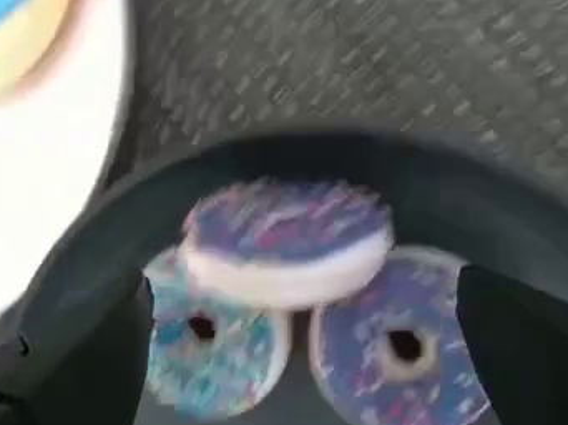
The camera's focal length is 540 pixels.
For a straight-on approach to the white plate near column 24, row 148, shift the end effector 87 mm left and 8 mm up.
To face the black plate near column 470, row 210 head-on, the hand should translate 43 mm right and 4 mm up.
The axial distance from the jaws to the black plate near column 470, row 210 is 31 mm.
Measured from the camera, the white plate near column 24, row 148 is 176 mm away.
